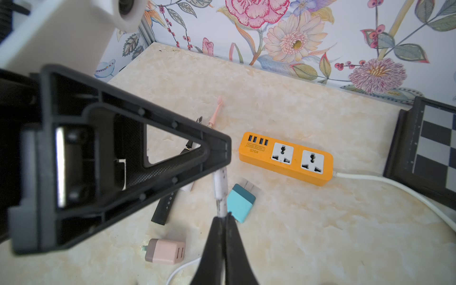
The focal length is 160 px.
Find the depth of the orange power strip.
27.4 cm

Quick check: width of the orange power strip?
5.5 cm

